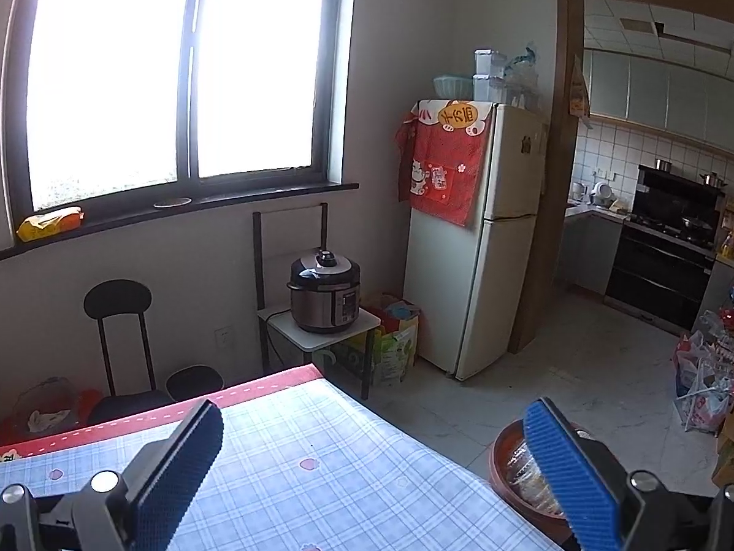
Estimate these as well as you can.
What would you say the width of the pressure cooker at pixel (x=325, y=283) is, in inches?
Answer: 10.1 in
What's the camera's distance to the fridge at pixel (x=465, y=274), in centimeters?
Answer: 170.4 cm
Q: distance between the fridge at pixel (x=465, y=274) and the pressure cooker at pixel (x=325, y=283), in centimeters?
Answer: 69.1 cm
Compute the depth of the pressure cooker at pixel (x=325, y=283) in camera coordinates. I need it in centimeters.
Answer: 134.7 cm
